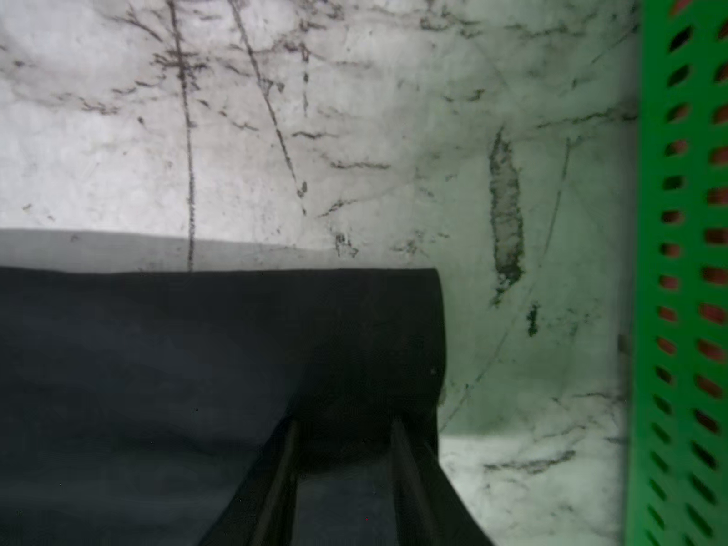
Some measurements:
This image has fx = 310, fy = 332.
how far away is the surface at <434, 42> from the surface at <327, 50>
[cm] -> Roughly 3 cm in a straight line.
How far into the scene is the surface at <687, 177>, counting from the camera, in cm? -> It's 7 cm away.
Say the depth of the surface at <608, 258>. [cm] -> The surface at <608, 258> sits about 10 cm away.
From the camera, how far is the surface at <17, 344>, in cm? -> Around 8 cm.
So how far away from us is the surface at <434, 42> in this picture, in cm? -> Somewhere near 8 cm.
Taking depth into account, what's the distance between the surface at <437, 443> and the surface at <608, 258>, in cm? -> It's about 7 cm.
